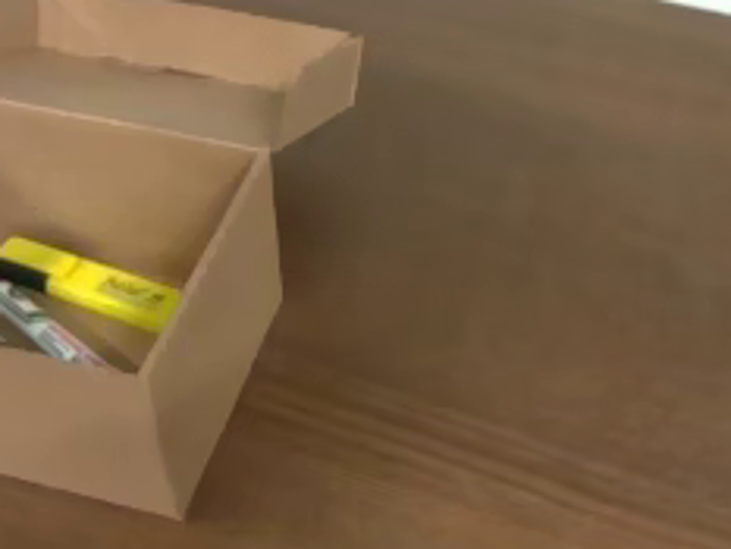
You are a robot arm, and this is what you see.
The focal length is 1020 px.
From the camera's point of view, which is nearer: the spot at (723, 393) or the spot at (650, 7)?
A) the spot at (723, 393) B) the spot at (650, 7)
A
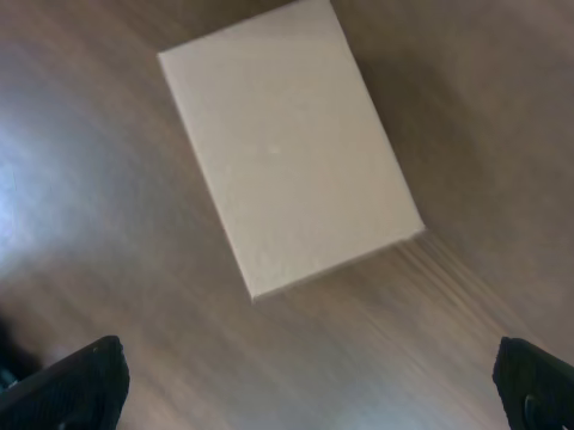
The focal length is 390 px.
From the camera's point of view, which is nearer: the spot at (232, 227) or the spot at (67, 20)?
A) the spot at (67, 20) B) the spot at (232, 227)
B
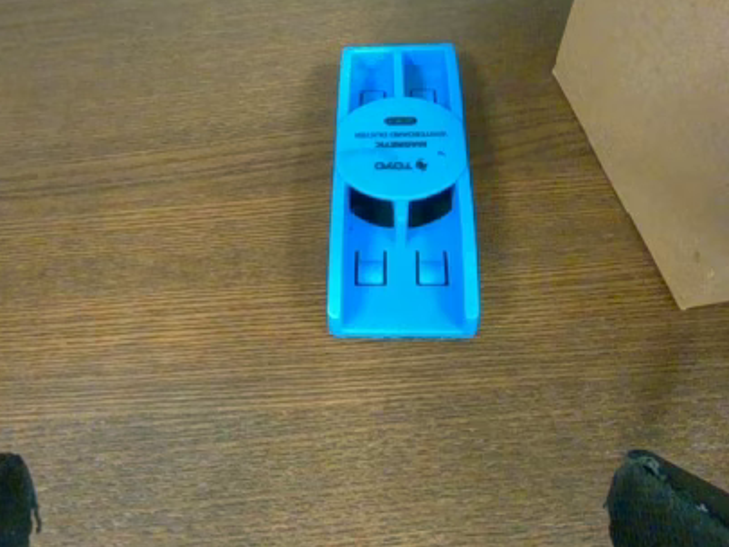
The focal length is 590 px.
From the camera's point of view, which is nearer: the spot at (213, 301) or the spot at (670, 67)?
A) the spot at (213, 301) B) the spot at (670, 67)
B
